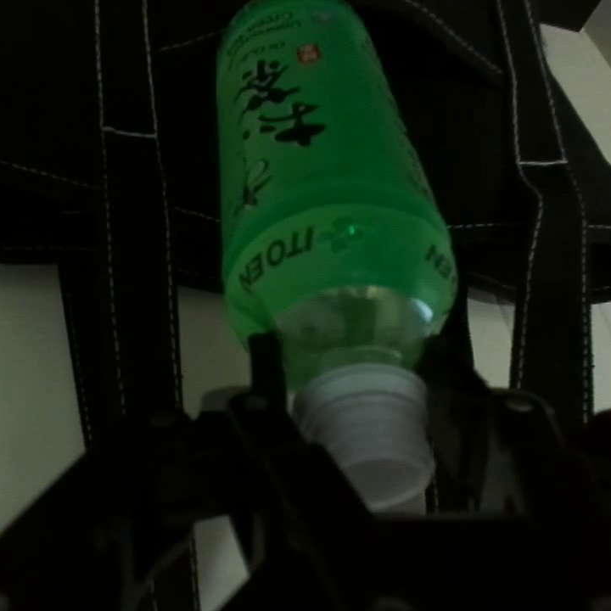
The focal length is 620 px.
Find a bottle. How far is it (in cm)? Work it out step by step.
Location: (336, 243)
Edges: (223, 258), (451, 250)
Span in pixels = √((451 - 223)² + (258 - 250)²) = 228 px
Physical span ≈ 6.2 cm
Depth = focal length × physical span / span in pixels = 620 × 6.2 / 228 = 16.9 cm
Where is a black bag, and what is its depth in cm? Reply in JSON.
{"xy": [30, 155], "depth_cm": 27.2}
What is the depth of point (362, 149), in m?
0.175
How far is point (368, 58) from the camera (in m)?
0.214
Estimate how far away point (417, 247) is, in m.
0.162
